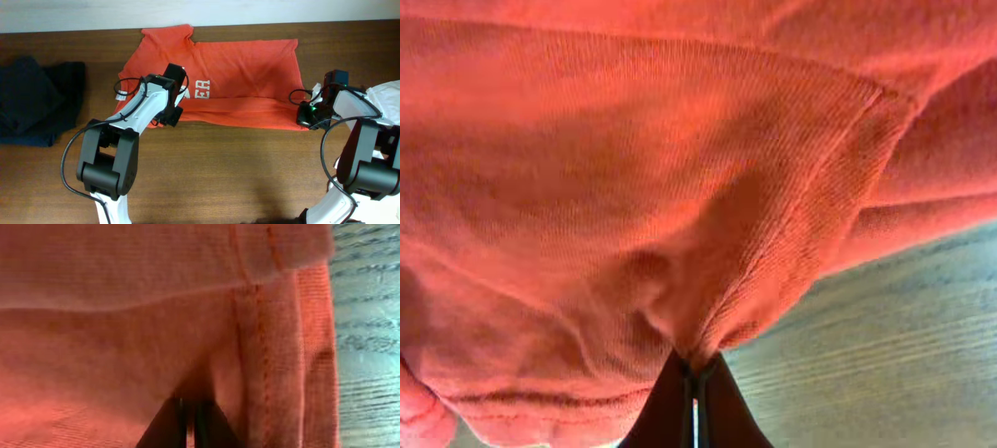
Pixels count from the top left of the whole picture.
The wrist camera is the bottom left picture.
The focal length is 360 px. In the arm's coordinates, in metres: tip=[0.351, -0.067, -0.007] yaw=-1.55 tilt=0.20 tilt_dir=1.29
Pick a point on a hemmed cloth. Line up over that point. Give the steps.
Hemmed cloth: at (84, 255)
Where the gripper would land: (188, 416)
Gap right in the picture: about -0.023 m
Gap up in the picture: about 0.044 m
Picture right, in the arm's axes = (cos(yaw), sin(yaw)) = (cos(-1.55), sin(-1.55)) = (0.021, -1.000)
Picture up, in the arm's axes = (-sin(yaw), cos(yaw)) = (1.000, 0.021)
Move = gap right * picture right + gap up * picture up = -0.023 * (0.021, -1.000) + 0.044 * (1.000, 0.021) = (0.044, 0.024) m
Goal = tip + move = (0.351, -0.067) + (0.044, 0.024) = (0.395, -0.043) m
Length of the move = sqrt(0.044^2 + 0.024^2) = 0.050 m
Lined up before moving (within 0.02 m)? 0.050 >= 0.02, so no
